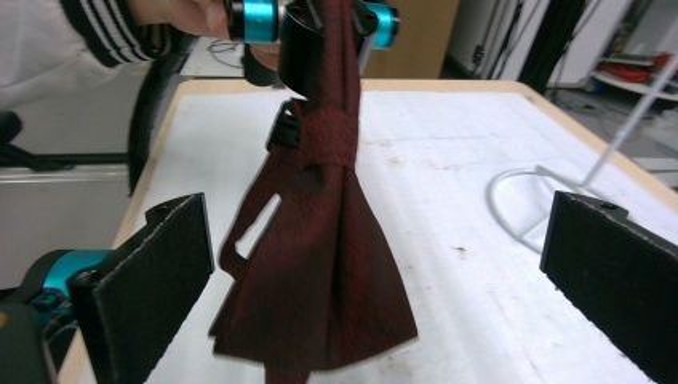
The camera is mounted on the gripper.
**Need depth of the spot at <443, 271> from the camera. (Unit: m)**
Roughly 0.267 meters.

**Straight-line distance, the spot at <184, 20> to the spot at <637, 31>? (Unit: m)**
Looks like 3.379 meters.

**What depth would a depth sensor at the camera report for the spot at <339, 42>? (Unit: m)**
Depth: 0.106 meters.

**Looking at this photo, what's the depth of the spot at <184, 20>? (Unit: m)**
Its depth is about 0.215 meters.

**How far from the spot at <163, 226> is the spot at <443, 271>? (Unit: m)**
About 0.234 meters.

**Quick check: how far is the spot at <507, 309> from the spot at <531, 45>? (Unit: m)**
About 1.371 meters apart.

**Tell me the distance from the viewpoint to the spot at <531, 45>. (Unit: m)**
Depth: 1.299 meters.

